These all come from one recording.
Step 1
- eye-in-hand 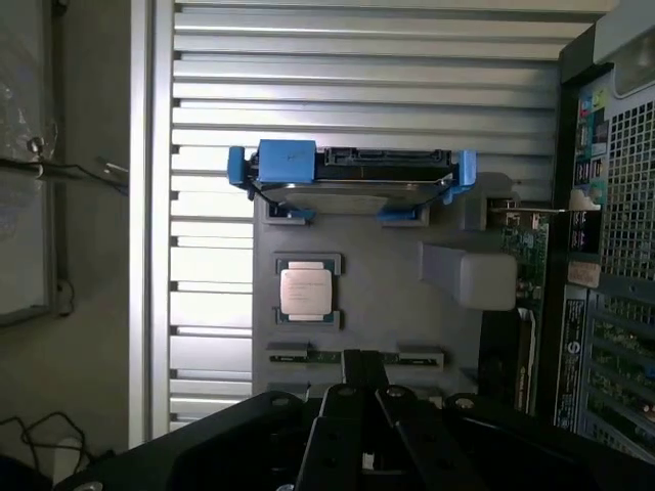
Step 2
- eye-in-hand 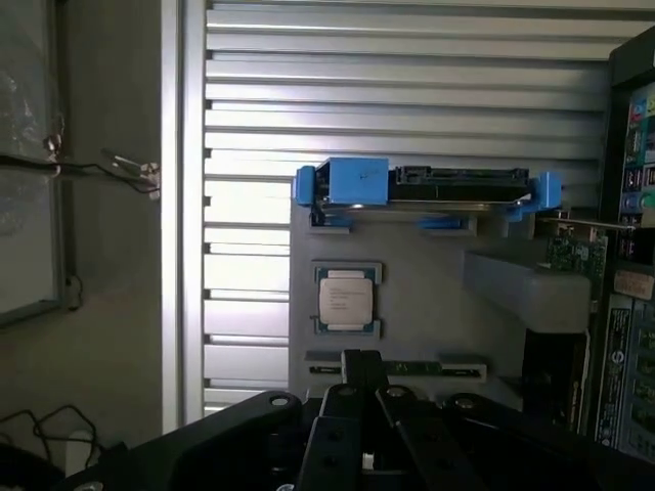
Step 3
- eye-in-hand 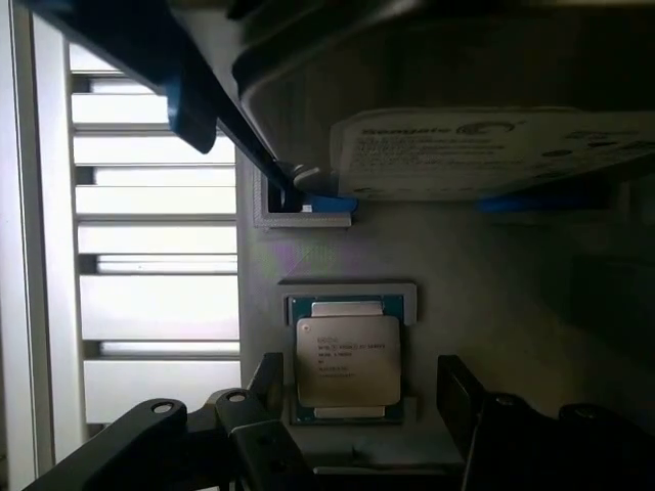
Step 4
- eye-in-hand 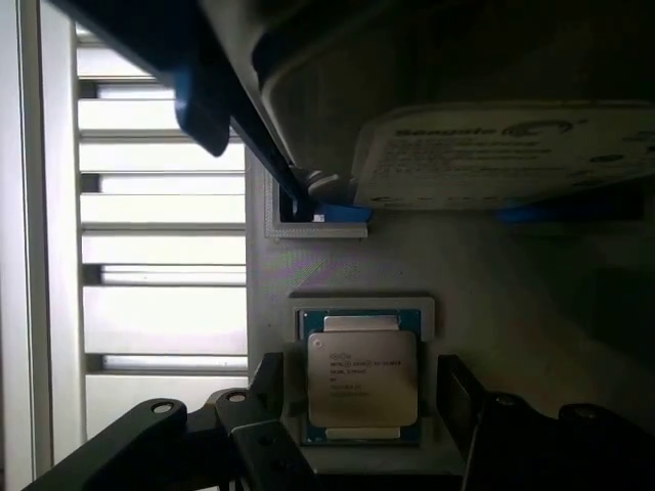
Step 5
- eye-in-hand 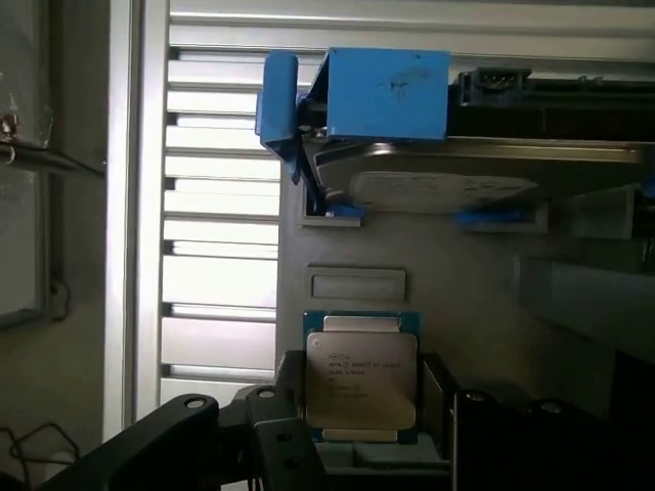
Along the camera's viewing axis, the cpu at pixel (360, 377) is 13.9 centimeters out.
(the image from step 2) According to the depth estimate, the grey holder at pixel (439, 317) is 33.6 centimeters from the camera.
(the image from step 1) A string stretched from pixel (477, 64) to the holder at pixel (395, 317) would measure 22.7 centimeters.
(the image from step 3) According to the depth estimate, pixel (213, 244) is 18.1 centimeters from the camera.
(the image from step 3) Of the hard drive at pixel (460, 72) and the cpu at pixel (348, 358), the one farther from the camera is the cpu.
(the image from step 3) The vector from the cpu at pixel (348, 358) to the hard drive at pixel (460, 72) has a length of 13.9 centimeters.
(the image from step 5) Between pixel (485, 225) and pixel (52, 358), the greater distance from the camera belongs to pixel (52, 358).
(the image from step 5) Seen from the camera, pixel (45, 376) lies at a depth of 112.4 centimeters.
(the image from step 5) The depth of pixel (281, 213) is 24.4 centimeters.
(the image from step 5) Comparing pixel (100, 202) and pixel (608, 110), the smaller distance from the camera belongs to pixel (608, 110).
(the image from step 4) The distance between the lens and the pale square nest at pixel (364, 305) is 15.8 centimeters.
